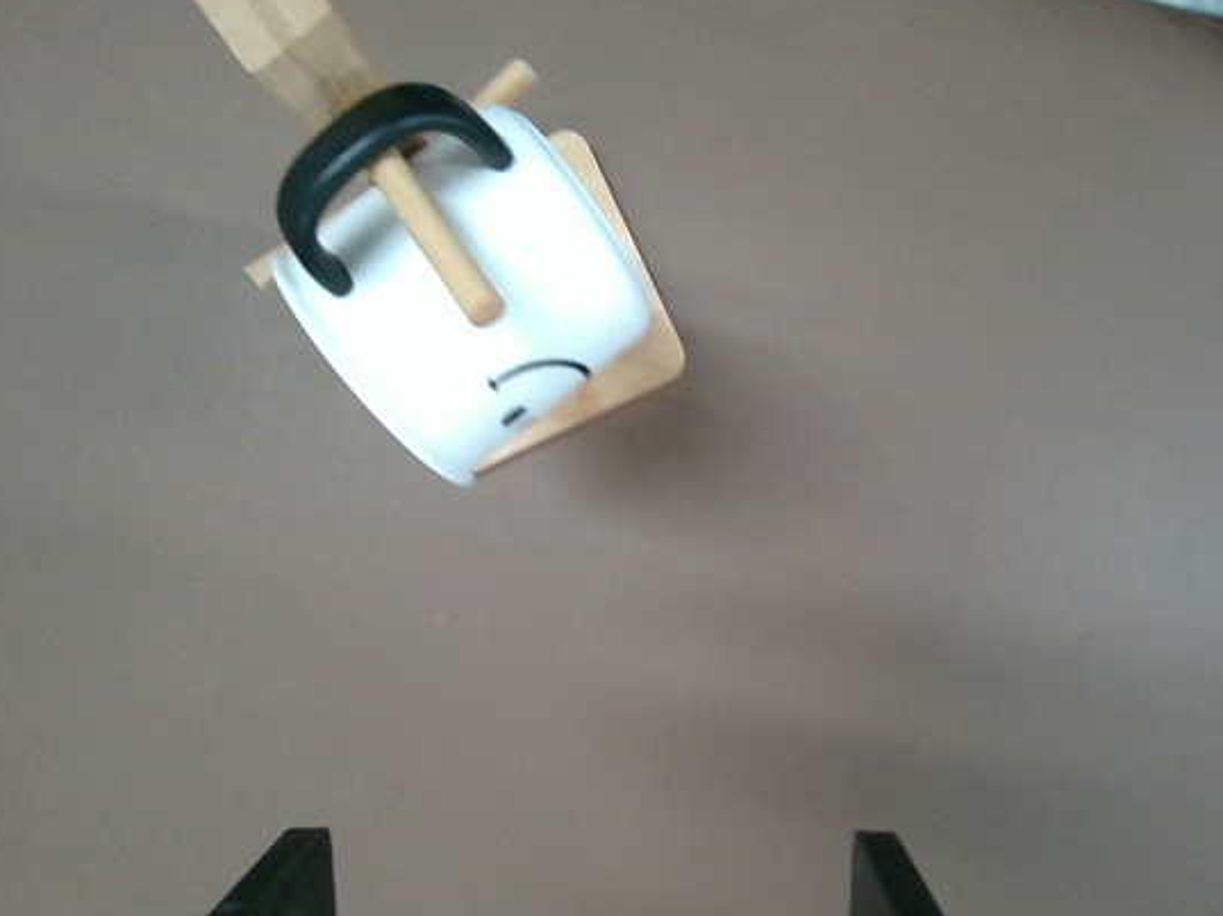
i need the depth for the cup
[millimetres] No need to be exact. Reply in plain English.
The estimated depth of the cup from the camera is 262 millimetres.
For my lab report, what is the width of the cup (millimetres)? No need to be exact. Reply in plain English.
The width across the cup works out to 88 millimetres.
